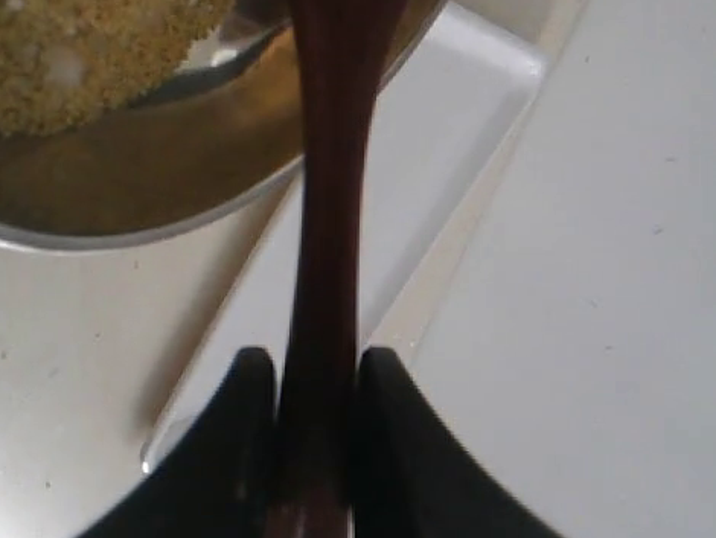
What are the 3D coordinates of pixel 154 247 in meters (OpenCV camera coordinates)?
(-0.073, -0.008, 0.268)

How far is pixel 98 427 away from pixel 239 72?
0.206 m

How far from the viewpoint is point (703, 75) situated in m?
0.421

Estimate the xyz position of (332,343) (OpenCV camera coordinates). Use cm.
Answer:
(-0.4, 1.0, 10.6)

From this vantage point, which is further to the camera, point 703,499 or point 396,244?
point 703,499

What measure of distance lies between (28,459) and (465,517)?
0.263m

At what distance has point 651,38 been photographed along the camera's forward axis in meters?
0.430

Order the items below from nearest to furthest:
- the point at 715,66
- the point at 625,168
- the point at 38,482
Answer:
the point at 38,482 → the point at 715,66 → the point at 625,168

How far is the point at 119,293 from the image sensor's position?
26.9 centimetres

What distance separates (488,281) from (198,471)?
0.530 m

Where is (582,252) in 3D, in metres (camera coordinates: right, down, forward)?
(0.154, -0.012, 0.526)

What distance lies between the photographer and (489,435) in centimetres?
67.6

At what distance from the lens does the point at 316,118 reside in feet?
0.342

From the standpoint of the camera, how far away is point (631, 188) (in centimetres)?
48.0

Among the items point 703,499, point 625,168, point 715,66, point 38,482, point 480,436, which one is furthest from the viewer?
point 480,436

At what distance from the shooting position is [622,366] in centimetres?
54.5

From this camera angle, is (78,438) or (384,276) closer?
(78,438)

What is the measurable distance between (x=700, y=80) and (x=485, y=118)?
11.8 centimetres

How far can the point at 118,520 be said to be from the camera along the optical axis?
0.072 meters

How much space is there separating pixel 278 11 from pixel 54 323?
140 mm

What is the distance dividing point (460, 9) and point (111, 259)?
17.4 cm

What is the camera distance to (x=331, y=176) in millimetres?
105

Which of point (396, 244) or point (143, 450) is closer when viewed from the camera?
point (143, 450)
